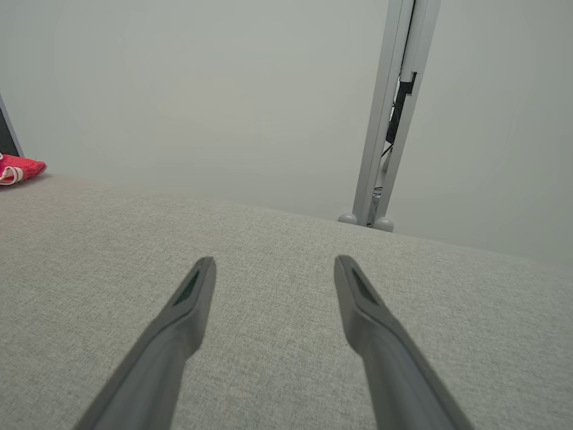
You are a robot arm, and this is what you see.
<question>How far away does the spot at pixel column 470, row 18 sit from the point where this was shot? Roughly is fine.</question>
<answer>41 centimeters</answer>
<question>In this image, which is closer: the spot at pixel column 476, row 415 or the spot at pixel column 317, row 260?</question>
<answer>the spot at pixel column 476, row 415</answer>
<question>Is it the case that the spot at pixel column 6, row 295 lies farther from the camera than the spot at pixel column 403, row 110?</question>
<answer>nope</answer>
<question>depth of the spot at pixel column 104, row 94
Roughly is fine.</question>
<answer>64 centimeters</answer>
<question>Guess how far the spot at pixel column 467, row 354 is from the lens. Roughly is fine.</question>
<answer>17 centimeters</answer>
